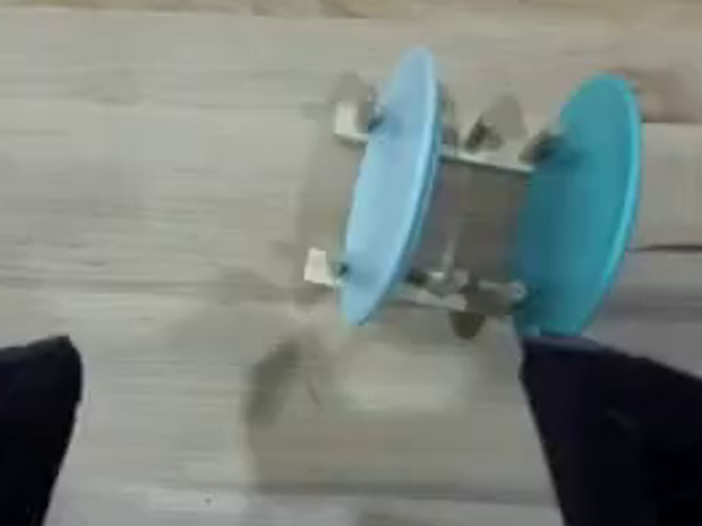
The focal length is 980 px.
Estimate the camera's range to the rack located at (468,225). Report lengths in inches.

18.2

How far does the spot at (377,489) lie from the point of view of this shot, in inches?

17.7

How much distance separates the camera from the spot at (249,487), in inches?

17.7

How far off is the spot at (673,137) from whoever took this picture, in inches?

18.4

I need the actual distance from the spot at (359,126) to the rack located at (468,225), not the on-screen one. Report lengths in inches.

2.7

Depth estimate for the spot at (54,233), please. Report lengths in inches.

18.1

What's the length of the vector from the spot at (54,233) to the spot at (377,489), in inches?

7.7

